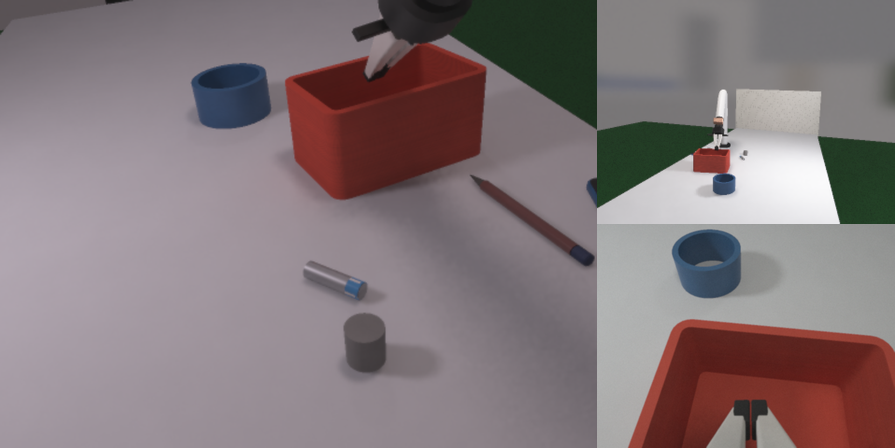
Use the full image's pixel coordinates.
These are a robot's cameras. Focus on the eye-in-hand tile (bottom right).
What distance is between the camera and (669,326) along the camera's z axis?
10.91 inches

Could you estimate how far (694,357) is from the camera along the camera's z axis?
206mm

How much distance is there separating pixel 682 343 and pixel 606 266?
0.267 meters

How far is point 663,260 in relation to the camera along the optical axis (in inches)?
13.82

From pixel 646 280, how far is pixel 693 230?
0.144 meters

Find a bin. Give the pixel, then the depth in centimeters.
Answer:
[778,369], 21.5 centimeters

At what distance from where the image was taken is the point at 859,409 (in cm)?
18.6

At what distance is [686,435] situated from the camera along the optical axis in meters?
0.203

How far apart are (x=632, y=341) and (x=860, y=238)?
41.2cm

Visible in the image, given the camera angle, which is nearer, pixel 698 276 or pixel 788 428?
pixel 788 428

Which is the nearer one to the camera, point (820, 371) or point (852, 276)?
point (820, 371)

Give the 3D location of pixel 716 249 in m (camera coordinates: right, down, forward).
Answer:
(-0.045, -0.134, 0.333)

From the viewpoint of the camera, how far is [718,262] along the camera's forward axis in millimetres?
350

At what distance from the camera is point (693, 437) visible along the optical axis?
0.202 m

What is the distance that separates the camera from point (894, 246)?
37.8 cm

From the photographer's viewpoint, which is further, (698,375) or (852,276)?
(852,276)

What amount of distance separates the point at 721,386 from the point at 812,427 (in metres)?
0.099

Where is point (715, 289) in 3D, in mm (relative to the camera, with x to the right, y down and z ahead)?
(-41, -63, 292)
